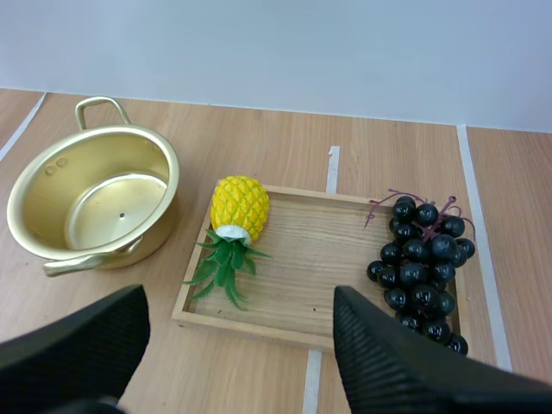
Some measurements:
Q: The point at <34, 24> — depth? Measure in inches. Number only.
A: 16.6
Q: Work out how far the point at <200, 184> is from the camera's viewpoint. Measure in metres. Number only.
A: 0.415
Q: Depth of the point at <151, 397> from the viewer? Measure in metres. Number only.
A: 0.292
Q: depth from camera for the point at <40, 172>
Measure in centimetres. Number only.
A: 34.8
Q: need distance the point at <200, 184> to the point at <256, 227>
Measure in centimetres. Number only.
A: 12.6
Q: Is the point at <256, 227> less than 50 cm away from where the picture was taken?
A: yes
